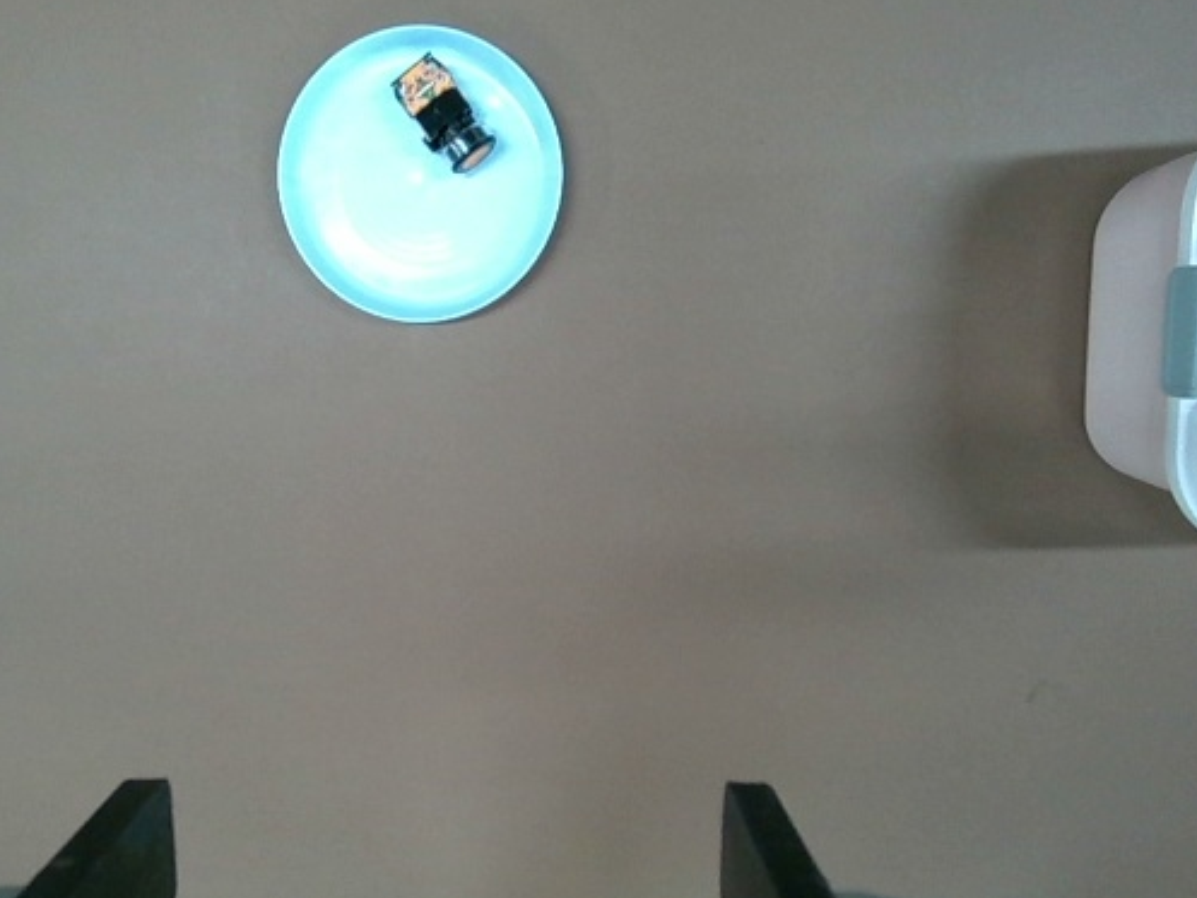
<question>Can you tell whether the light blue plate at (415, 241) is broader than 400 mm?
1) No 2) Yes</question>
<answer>1) No</answer>
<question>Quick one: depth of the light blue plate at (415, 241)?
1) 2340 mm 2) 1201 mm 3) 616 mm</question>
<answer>3) 616 mm</answer>
